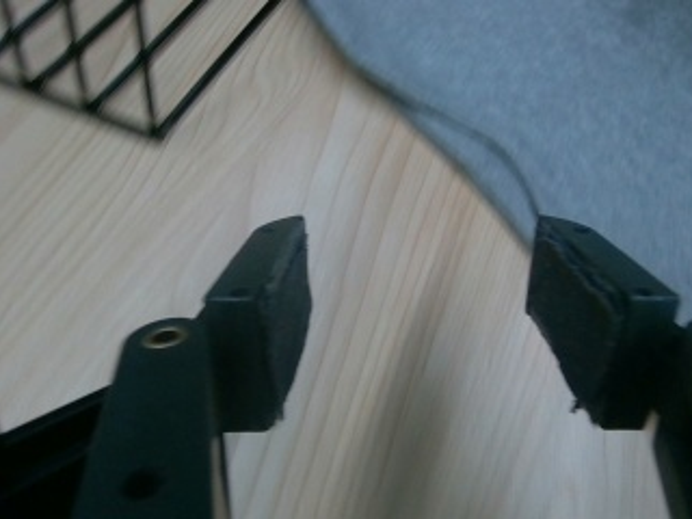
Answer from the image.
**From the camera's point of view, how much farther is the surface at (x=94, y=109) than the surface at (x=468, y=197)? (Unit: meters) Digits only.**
0.031

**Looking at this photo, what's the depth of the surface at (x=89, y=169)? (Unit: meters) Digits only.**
0.187

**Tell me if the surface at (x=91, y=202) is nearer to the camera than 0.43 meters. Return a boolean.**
true

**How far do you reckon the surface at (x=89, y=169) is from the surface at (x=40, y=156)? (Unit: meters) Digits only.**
0.022

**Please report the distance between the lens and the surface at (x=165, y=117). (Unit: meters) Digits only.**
0.196

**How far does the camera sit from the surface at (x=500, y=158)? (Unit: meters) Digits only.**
0.174

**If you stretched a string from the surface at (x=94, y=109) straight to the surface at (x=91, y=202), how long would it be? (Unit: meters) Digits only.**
0.047

